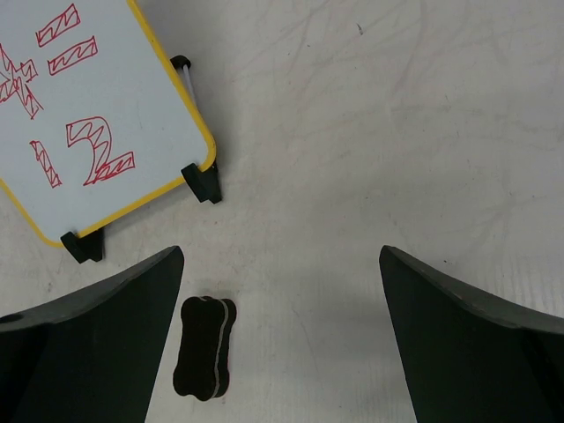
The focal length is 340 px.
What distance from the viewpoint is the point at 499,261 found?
0.211m

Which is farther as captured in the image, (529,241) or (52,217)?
(52,217)

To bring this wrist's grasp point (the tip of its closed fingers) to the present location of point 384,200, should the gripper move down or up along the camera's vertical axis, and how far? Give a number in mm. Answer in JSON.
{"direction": "up", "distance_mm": 28}

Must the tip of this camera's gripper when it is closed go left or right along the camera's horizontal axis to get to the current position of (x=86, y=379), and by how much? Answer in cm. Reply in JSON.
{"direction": "left", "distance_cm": 4.5}

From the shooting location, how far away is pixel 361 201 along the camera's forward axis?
245 mm

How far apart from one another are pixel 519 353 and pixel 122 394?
99mm

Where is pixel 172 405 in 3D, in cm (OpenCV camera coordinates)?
(-8.8, 15.0, 27.0)

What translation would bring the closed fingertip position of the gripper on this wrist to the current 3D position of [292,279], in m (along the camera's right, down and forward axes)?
(0.008, 0.029, 0.103)

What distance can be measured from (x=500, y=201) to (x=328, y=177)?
0.115 metres

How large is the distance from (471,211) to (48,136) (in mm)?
347

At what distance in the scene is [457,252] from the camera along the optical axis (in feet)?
0.716

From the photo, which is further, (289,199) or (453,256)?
(289,199)

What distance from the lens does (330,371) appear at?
0.226 meters

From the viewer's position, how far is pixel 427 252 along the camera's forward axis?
218mm

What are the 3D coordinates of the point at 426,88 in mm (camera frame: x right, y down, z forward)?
(107, -95, 254)

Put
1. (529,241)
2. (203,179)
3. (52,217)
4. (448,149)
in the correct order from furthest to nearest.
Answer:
(52,217)
(203,179)
(448,149)
(529,241)

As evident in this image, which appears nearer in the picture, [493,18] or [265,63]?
[493,18]

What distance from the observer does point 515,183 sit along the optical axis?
218 millimetres

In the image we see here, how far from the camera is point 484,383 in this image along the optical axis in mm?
75

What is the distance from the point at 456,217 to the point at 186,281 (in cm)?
21.6

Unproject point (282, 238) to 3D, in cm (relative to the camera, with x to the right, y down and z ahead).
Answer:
(0.0, 1.7, 26.4)

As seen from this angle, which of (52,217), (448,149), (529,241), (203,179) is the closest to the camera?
(529,241)

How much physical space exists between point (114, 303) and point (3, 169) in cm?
32.2

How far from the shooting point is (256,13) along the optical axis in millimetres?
336

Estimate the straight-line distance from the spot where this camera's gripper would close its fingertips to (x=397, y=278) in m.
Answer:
0.049

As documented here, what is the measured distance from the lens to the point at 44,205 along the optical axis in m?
0.325

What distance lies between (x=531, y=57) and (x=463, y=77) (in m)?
0.042
